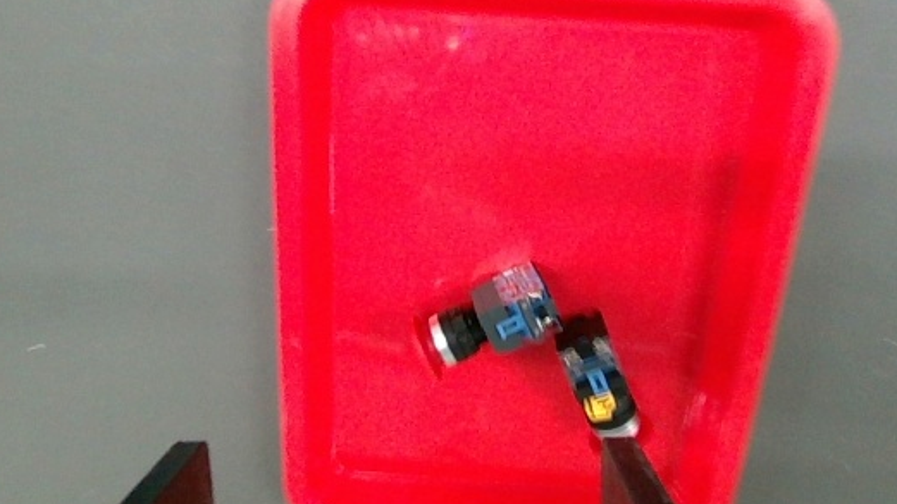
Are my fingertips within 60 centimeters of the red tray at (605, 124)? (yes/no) yes
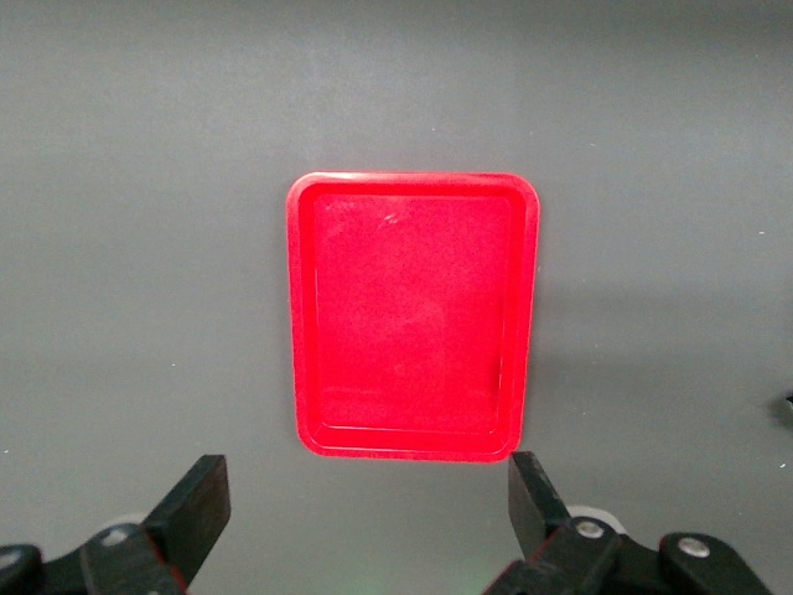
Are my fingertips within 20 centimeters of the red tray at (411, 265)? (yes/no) no
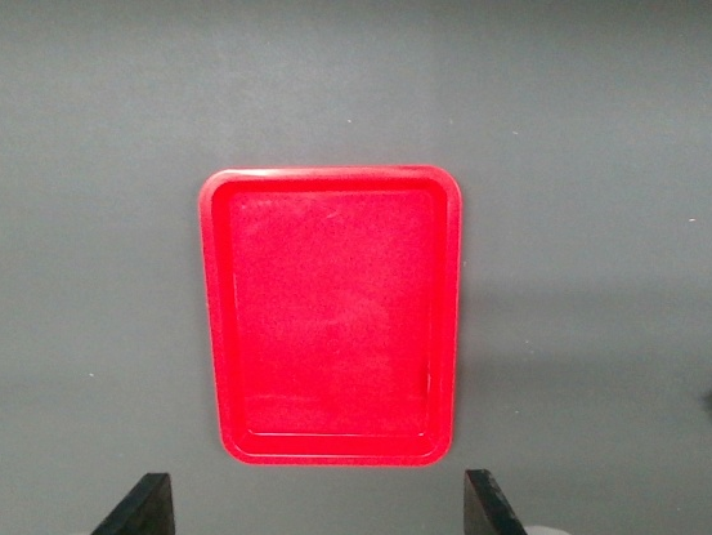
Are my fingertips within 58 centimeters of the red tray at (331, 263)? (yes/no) yes
